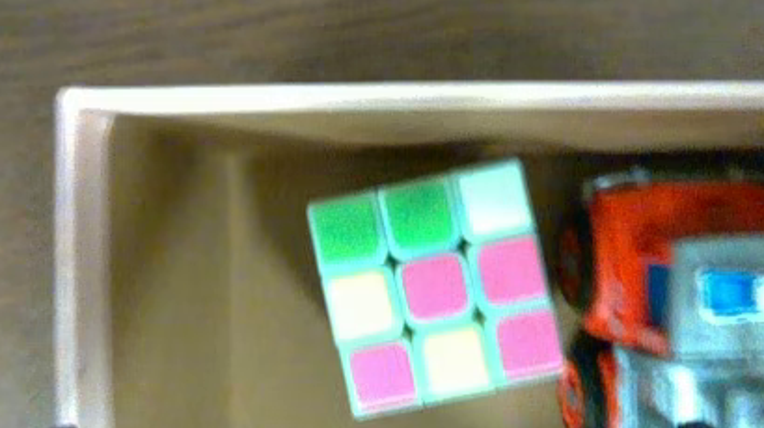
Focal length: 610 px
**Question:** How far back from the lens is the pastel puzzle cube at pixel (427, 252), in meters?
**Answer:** 0.159 m

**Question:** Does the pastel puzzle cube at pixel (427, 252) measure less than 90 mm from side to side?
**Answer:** yes

